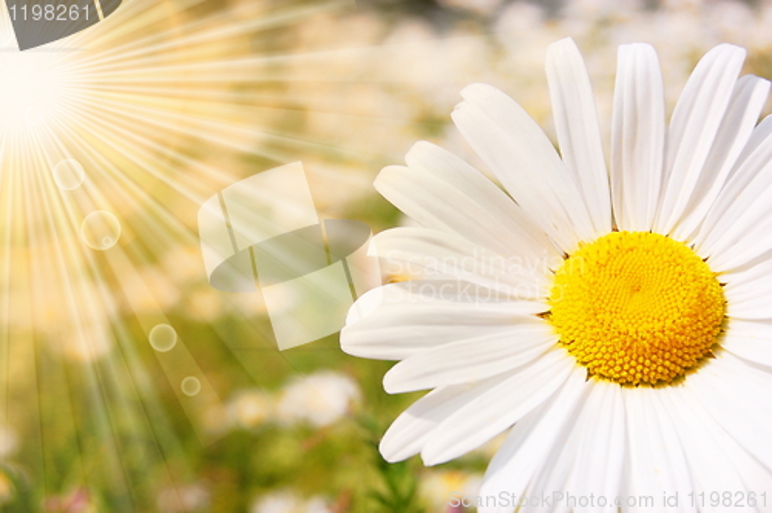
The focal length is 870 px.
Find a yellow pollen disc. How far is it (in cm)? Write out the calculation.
Position in the image: (636, 308)
Opposite edges: (550, 295), (723, 319)
Size in pixels = √((723 - 550)² + (319 - 295)²) = 175 px
Physical size ≈ 1.7 cm
Distance from the camera = focal length × physical size / size in pixels = 870 × 1.7 / 175 = 8.5 cm
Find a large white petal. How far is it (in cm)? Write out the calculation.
Position in the image: (425, 317)
Opposite edges: (341, 331), (542, 305)
Size in pixels = √((542 - 341)² + (331 - 305)²) = 203 px
Physical size ≈ 1.9 cm
Distance from the camera = focal length × physical size / size in pixels = 870 × 1.9 / 203 = 8.1 cm
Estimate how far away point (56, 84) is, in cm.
12.7
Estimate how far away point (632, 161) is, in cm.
9.3
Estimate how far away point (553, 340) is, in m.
0.088
